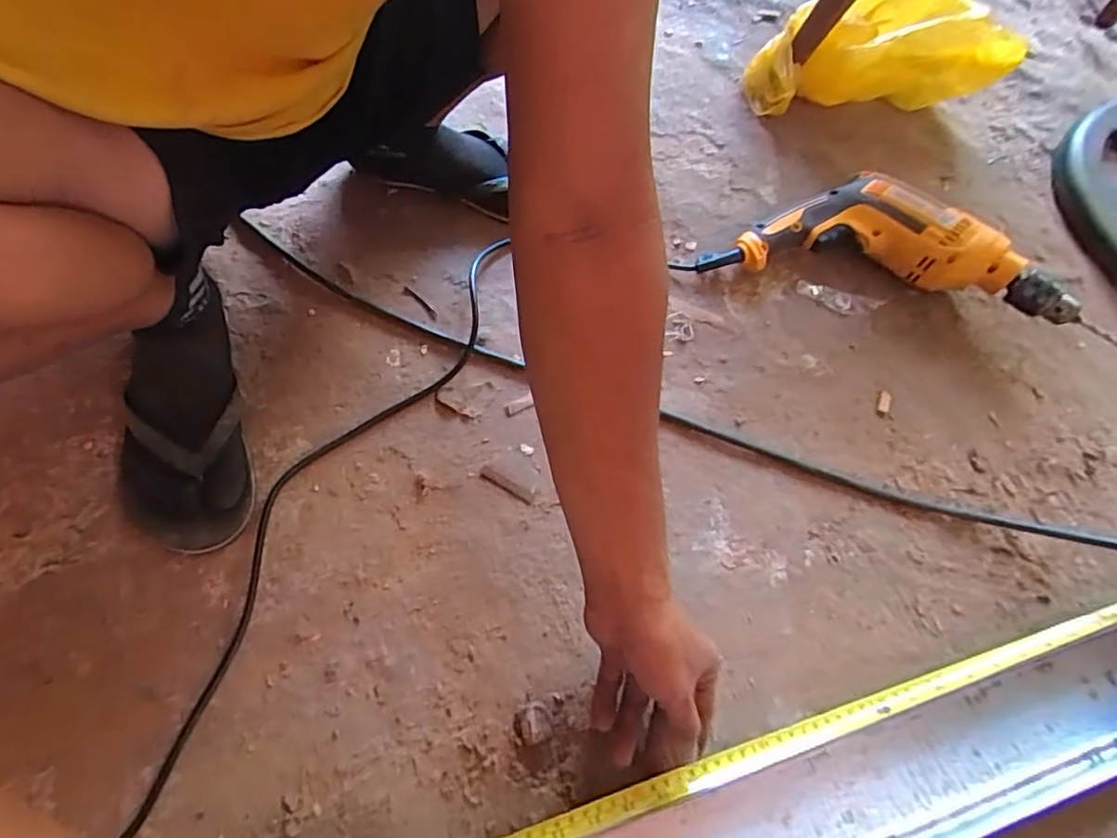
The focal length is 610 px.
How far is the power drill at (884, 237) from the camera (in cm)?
65.6
